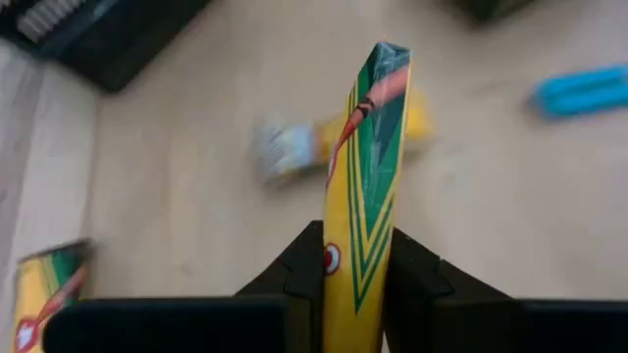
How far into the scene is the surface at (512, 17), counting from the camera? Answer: 20.9 cm
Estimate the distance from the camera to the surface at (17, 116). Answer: 21.8 cm
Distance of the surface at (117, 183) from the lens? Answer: 18.9 cm
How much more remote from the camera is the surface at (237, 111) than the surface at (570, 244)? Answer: 4.9 cm
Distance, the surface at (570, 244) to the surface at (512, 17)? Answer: 15.0 cm
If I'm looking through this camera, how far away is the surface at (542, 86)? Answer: 18.1 cm
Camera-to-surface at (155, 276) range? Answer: 16.6 cm
